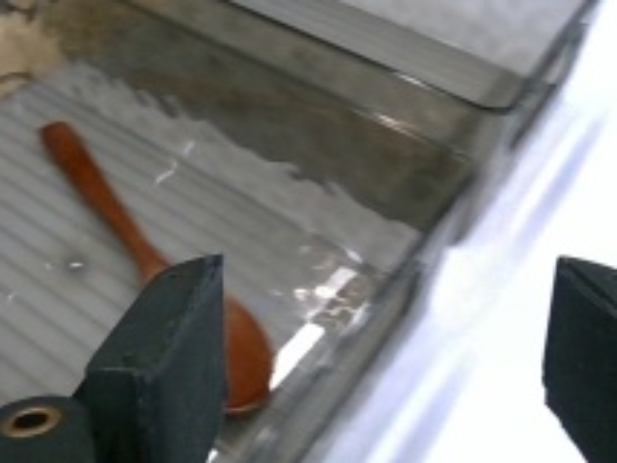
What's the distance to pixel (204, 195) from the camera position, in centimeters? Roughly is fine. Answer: Roughly 29 cm from the viewpoint.
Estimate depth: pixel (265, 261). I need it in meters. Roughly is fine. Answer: 0.27 m.
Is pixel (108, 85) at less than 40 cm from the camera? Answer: Yes
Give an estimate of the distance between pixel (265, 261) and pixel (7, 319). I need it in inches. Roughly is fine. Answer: I get 4 in.
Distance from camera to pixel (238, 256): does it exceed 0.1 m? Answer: Yes
